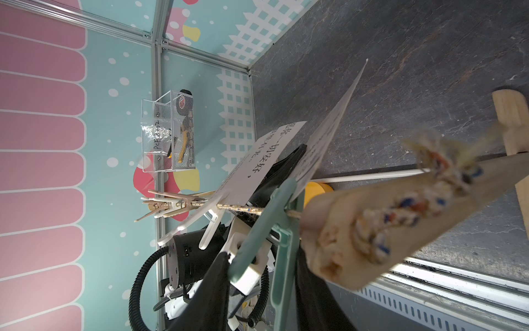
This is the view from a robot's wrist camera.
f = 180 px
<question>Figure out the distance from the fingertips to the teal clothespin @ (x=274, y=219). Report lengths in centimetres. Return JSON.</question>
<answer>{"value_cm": 2.4}</answer>
